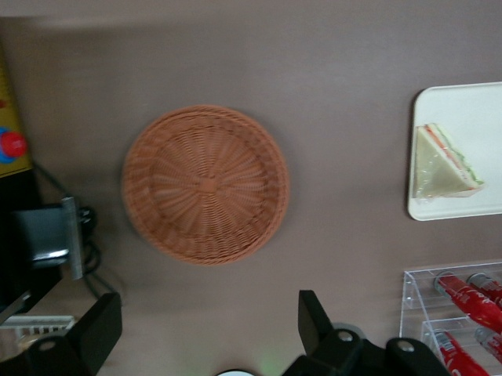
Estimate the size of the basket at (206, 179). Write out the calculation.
Physical size ≈ 29.1 cm
Opposite edges: (122, 184), (288, 184)
Size in the image = 288 − 122 = 166 px
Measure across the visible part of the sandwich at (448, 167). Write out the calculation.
Physical size ≈ 11.6 cm
Opposite edges: (448, 137), (448, 196)
Size in the image = 196 − 137 = 59 px
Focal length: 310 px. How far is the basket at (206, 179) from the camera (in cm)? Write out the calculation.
Depth = focal length × physical size ÷ size in the image = 310 × 29.1 ÷ 166 = 54.3 cm
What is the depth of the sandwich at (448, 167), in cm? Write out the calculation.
Depth = focal length × physical size ÷ size in the image = 310 × 11.6 ÷ 59 = 60.9 cm
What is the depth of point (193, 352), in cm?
69.9
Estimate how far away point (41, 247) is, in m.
0.545
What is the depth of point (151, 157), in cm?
55.7
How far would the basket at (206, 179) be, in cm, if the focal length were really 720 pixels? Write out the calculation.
Depth = focal length × physical size ÷ size in the image = 720 × 29.1 ÷ 166 = 126.2 cm
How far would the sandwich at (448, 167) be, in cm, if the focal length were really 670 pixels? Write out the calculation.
Depth = focal length × physical size ÷ size in the image = 670 × 11.6 ÷ 59 = 131.7 cm
